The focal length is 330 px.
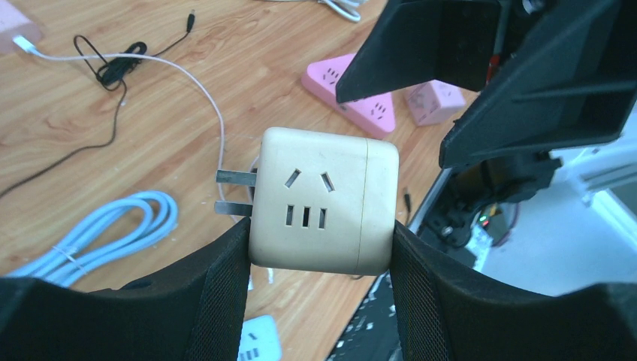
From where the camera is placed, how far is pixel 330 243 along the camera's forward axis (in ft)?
0.405

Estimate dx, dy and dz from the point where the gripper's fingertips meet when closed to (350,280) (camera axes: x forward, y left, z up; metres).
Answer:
(0.240, -0.032, -0.097)

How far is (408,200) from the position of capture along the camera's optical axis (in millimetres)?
467

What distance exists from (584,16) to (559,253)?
59.9 centimetres

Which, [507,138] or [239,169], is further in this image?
[239,169]

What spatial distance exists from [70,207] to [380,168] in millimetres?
312

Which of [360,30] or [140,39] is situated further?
[360,30]

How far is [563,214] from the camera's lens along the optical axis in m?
0.621

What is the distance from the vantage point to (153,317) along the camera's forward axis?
0.198 ft

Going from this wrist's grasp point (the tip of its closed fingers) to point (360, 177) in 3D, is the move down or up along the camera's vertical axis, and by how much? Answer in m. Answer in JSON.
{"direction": "up", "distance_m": 0.021}

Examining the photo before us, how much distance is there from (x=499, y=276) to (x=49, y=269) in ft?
1.789

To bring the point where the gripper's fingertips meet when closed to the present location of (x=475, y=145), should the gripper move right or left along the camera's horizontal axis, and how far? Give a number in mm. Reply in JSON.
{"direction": "right", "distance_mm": 59}

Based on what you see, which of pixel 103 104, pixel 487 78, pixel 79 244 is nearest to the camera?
pixel 487 78

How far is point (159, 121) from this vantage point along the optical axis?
1.196 feet

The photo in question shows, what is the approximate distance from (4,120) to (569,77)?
43.7cm

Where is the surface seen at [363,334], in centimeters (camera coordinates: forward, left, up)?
(37.1, -4.5, -17.3)

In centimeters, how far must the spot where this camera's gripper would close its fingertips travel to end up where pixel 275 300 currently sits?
22.9

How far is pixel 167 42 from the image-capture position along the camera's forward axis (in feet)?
1.330

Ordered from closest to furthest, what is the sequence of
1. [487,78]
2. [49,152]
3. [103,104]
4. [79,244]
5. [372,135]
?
[487,78] → [79,244] → [49,152] → [103,104] → [372,135]

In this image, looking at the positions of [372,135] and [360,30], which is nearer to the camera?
[372,135]

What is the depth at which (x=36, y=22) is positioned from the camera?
34.8 cm

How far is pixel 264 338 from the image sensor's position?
0.302 metres

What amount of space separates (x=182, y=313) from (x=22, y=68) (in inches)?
15.81

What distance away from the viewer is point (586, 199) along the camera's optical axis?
2.216ft

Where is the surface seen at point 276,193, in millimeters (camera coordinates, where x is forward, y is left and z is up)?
(123, 18, -4)

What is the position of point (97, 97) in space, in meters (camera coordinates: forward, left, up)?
(0.346, 0.245, 0.093)

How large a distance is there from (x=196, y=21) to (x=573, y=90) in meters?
0.450
